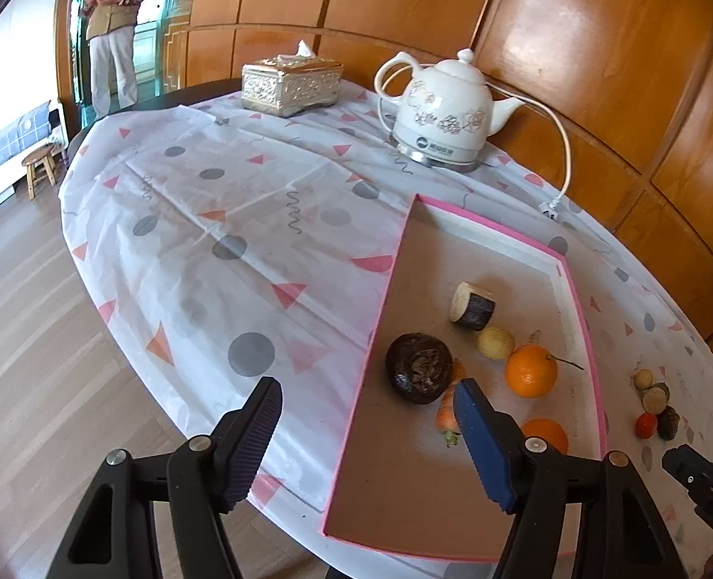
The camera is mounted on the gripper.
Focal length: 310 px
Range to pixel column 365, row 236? 287 mm
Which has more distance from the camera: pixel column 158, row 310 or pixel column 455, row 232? pixel column 455, row 232
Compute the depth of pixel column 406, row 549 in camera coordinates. 120 mm
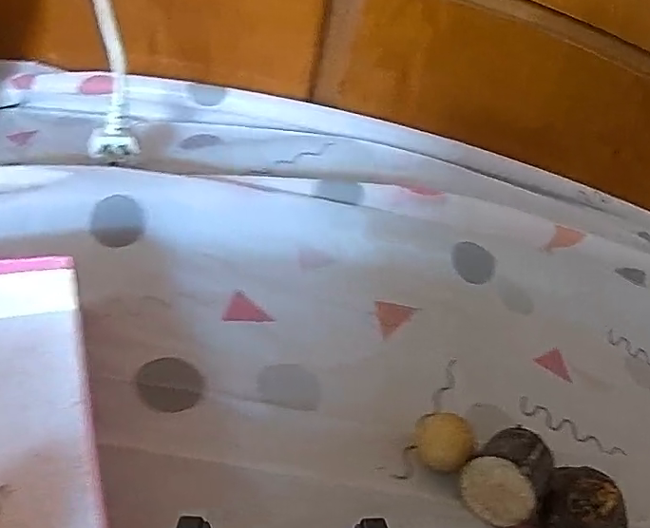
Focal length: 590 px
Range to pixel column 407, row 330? 316 mm
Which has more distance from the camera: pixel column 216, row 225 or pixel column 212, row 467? pixel column 216, row 225
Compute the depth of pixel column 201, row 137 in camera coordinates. 436 mm
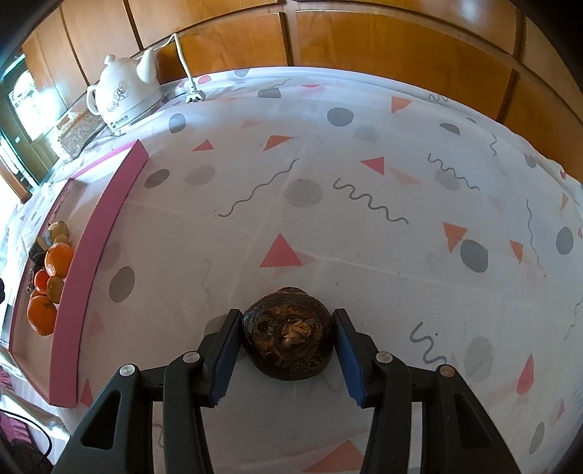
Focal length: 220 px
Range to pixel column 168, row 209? 177 mm
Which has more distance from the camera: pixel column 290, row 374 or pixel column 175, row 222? pixel column 175, row 222
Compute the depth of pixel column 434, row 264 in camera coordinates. 132 mm
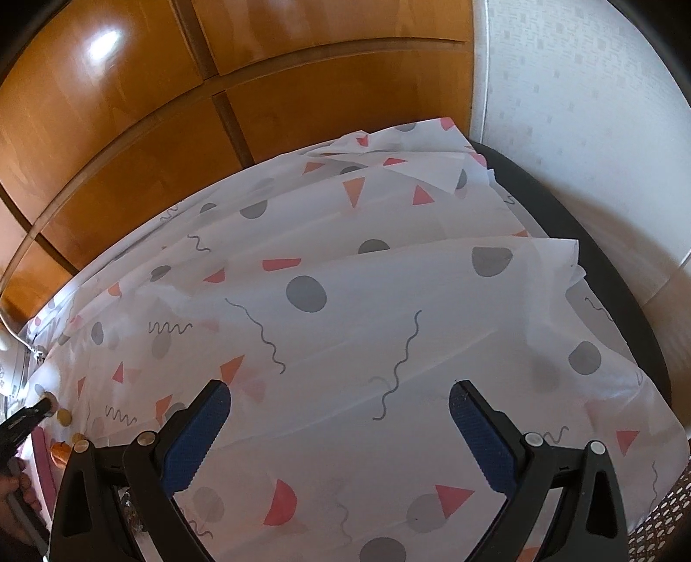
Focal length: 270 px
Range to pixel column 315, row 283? 193 mm
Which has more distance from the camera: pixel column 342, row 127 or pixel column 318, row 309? pixel column 342, row 127
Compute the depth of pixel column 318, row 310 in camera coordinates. 200 mm
